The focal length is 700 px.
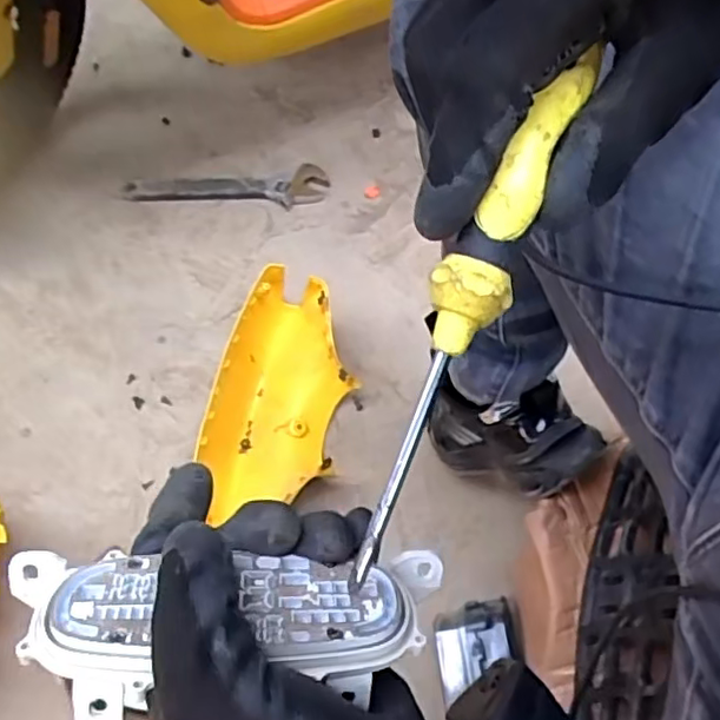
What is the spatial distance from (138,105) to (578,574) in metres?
0.976

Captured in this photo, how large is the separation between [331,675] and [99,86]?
120.8 centimetres

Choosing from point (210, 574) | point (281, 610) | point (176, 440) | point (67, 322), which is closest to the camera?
point (210, 574)

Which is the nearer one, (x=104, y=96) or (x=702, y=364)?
(x=702, y=364)

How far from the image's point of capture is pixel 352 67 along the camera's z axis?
1147mm

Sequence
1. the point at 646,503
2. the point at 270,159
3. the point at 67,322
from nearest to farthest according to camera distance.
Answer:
the point at 646,503
the point at 67,322
the point at 270,159

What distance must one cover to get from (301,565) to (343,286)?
0.698 metres

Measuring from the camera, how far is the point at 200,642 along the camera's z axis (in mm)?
198

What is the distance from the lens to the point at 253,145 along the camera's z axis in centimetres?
107.2

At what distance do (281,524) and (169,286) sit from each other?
30.02 inches

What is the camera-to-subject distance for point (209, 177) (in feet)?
3.421

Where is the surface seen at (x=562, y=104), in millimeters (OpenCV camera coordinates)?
(63, -80, 218)

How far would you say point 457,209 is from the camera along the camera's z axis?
8.47 inches

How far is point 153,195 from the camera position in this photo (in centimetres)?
101.9

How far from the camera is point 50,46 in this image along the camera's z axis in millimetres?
828

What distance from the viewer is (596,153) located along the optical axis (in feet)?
0.704

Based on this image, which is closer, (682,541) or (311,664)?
(311,664)

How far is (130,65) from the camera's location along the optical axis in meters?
1.194

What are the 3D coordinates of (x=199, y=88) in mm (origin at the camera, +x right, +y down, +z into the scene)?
(-265, -447, 1149)

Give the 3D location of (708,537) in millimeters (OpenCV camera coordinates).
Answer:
(176, 90, 354)

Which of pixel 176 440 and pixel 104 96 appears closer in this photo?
pixel 176 440

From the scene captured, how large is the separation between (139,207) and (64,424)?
0.340m

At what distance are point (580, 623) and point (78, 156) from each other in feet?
3.089
